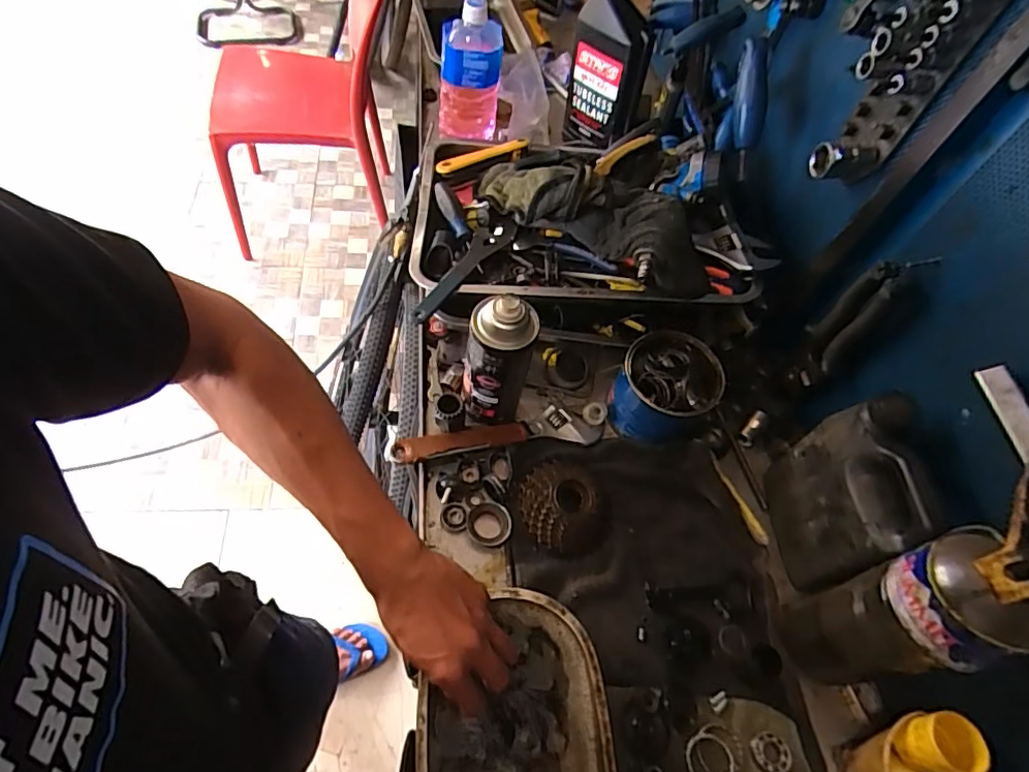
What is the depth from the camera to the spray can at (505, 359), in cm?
58.4
